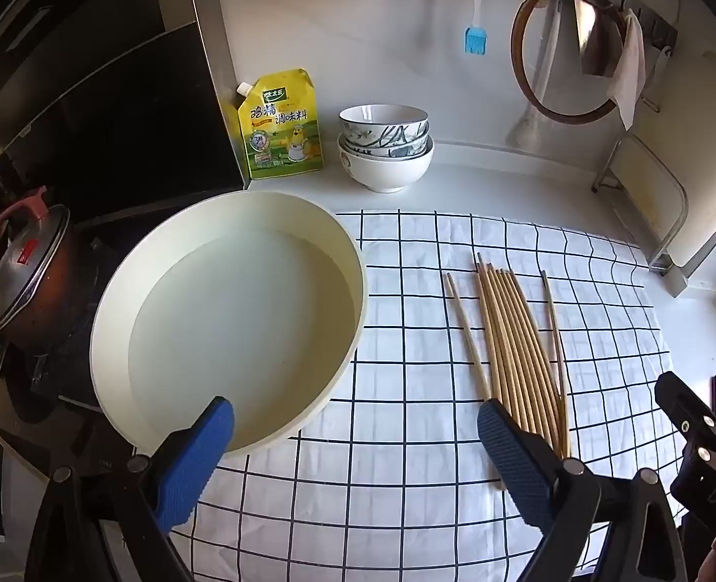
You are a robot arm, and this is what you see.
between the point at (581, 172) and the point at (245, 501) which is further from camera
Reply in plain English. That's the point at (581, 172).
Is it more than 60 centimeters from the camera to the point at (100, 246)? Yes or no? no
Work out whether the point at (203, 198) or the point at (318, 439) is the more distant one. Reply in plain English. The point at (203, 198), by depth.
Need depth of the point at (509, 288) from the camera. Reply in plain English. About 33.4 centimeters.
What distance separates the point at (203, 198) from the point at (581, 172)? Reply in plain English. Just about 70.0 centimeters.
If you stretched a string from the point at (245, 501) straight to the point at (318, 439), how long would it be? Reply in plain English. Best guess: 9.1 centimeters.
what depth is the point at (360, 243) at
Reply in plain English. 37.6 centimeters, roughly.
